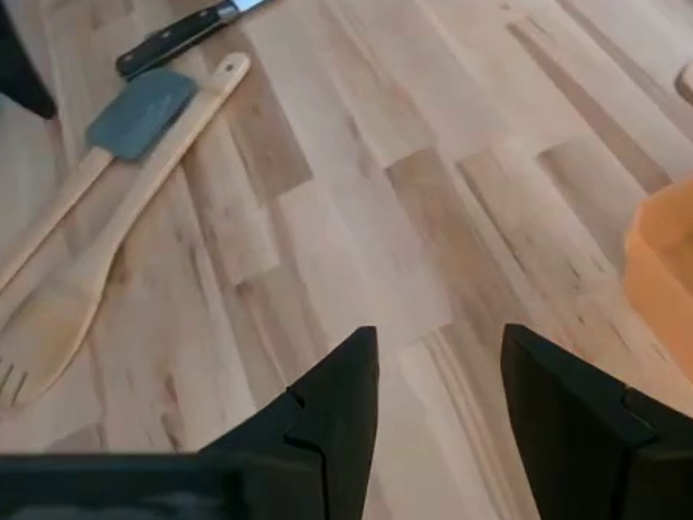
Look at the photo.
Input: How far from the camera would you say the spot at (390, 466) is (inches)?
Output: 10.2 inches
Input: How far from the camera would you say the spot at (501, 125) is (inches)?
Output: 12.8 inches
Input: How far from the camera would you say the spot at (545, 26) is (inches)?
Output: 13.7 inches
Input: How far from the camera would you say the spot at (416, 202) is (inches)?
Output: 12.6 inches
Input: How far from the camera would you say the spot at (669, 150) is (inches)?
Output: 11.2 inches
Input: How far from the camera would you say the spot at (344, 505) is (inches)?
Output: 2.8 inches
